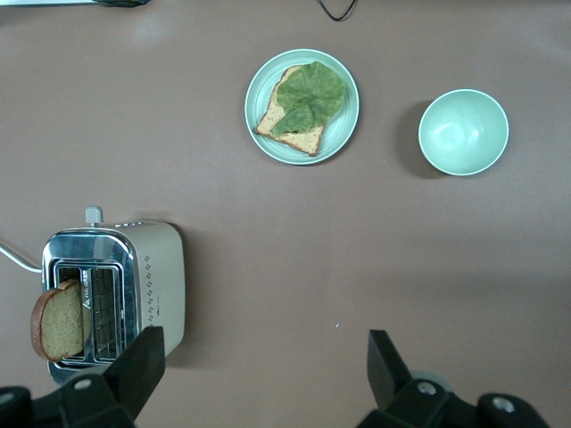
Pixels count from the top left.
(1) At what distance from the camera does the surface at [151, 23] appear? Report lengths in inches. A rough figure will do.
Solution: about 26 inches
(2) At what distance from the camera does the surface at [295, 226] appear? Report lengths in inches. A rough figure will do.
Solution: about 25 inches
(3) At what distance from the camera does the surface at [171, 182] appear? Report lengths in inches. A rough figure will do.
Solution: about 26 inches
(4) At what distance from the camera does the surface at [434, 78] appear? Report lengths in inches. A rough figure will do.
Solution: about 23 inches
(5) At what distance from the camera does the surface at [46, 246] appear? Report lengths in inches. A rough figure will do.
Solution: about 20 inches
(6) At what distance from the camera does the surface at [359, 150] appear? Report lengths in inches. A rough figure will do.
Solution: about 24 inches
